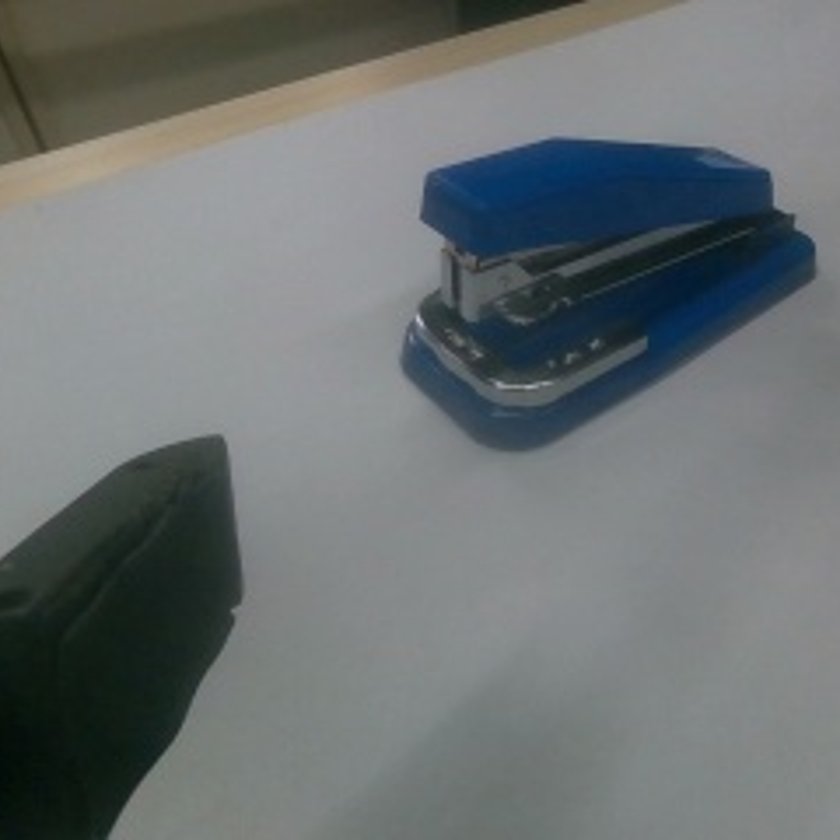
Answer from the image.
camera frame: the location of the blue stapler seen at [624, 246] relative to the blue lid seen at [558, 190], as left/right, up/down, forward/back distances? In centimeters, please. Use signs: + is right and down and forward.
(2.0, 0.7, 2.9)
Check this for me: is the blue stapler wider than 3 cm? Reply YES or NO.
YES
